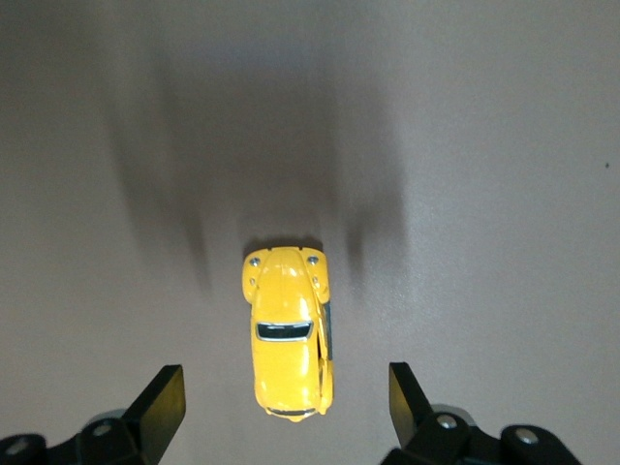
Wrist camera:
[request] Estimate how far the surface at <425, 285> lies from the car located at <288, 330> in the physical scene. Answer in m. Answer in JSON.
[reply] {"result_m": 0.082}
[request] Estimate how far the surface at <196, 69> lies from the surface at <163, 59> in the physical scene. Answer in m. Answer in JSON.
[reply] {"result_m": 0.017}
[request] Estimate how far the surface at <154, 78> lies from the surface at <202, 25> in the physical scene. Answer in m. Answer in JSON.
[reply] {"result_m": 0.036}
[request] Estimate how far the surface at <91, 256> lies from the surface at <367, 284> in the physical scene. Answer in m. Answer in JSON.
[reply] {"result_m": 0.159}
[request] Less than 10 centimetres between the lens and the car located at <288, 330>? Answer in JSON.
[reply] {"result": false}
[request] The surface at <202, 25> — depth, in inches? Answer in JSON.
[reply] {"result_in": 7.1}
